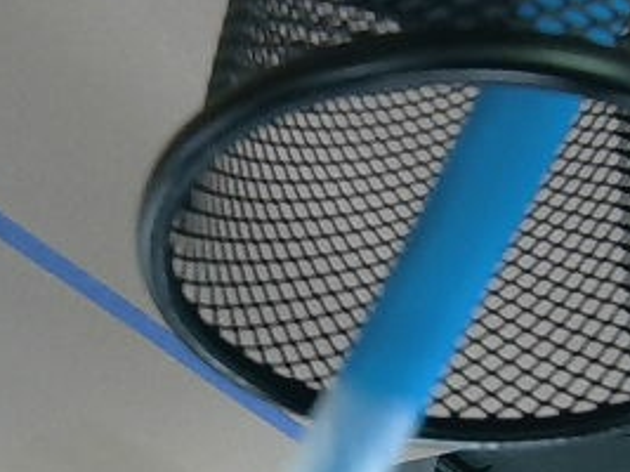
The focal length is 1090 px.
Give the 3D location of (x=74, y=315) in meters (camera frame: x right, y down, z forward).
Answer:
(-0.077, 0.026, 0.353)

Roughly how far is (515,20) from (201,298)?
68 mm

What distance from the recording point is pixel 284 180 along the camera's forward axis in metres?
0.187

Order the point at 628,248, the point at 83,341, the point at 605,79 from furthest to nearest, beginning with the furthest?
the point at 83,341, the point at 628,248, the point at 605,79

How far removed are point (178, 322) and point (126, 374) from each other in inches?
8.85

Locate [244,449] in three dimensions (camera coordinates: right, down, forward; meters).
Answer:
(-0.028, 0.083, 0.419)

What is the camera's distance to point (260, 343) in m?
0.179

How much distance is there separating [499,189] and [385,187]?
0.056 m

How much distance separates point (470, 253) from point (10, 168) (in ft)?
0.594

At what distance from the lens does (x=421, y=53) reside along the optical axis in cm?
11.9

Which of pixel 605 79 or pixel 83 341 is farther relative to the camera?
pixel 83 341

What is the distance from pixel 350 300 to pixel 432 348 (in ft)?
0.136

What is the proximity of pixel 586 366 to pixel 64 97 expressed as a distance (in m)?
0.149

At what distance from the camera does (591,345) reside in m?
0.184

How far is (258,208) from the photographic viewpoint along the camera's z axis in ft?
0.595

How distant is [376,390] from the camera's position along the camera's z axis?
0.151 metres

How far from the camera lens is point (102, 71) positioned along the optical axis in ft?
0.863

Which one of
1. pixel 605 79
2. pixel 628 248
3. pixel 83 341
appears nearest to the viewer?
pixel 605 79

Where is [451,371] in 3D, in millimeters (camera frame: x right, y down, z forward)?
(25, 24, 193)

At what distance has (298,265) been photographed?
18.6 cm

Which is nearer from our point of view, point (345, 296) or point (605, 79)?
point (605, 79)

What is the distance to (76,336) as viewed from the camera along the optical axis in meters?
0.364
